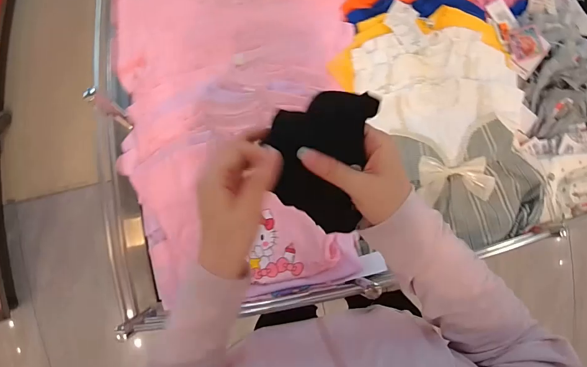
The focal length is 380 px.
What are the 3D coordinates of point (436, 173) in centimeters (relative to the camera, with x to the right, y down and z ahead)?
(25.7, -1.7, 65.3)

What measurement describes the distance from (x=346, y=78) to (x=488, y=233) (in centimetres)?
38.6

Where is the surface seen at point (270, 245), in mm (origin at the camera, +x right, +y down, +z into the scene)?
(-38, 104, 638)

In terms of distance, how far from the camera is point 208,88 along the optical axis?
0.635 metres

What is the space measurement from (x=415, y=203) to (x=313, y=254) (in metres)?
0.322

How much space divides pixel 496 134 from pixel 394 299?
0.379m

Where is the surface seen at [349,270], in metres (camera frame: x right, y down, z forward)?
(0.088, 0.139, 0.596)

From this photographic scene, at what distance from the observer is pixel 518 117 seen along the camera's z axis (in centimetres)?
65.6

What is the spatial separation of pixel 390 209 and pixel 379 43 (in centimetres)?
45.5

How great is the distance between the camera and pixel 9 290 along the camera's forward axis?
4.102 ft

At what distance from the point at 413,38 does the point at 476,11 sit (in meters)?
0.194

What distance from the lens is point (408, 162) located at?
25.61 inches

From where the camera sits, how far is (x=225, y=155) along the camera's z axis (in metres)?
0.324

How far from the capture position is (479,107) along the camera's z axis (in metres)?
0.656

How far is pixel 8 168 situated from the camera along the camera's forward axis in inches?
53.49

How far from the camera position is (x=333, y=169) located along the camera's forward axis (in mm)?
312

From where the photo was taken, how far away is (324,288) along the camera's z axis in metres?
0.584

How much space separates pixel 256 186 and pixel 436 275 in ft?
0.571
